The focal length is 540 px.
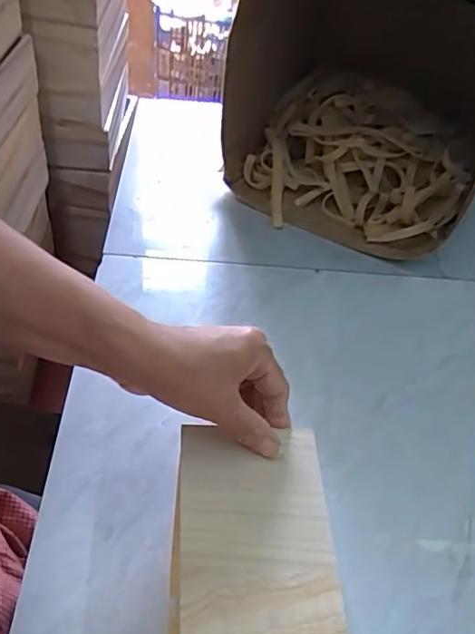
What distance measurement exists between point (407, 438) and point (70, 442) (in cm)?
30.2

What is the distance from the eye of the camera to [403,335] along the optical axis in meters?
0.593

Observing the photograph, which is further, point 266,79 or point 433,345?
point 266,79

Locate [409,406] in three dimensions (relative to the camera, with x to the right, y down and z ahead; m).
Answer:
(0.161, 0.091, 0.524)

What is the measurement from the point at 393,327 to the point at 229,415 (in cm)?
29.9

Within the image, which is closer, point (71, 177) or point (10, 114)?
point (10, 114)

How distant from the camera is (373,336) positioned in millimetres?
584

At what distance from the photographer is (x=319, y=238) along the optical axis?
2.351 ft

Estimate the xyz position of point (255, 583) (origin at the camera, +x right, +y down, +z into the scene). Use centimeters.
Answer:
(1.1, 16.7, 31.2)

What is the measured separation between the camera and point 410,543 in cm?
41.3

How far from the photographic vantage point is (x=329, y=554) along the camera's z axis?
13.13 inches

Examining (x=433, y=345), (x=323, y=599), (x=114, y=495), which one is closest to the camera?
(x=323, y=599)

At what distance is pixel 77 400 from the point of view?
47.3cm

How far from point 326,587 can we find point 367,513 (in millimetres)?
125

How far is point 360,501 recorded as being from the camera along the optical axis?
440 millimetres

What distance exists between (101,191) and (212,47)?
3.996ft

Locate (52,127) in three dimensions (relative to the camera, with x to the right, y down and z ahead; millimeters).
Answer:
(-275, -262, 845)

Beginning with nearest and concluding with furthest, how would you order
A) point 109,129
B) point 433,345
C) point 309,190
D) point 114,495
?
point 114,495, point 433,345, point 309,190, point 109,129

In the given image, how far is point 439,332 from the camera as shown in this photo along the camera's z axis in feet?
1.983

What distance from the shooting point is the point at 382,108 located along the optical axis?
73.6 cm

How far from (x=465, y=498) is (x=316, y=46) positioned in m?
0.563

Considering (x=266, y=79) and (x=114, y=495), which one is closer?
(x=114, y=495)

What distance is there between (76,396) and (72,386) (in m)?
0.012
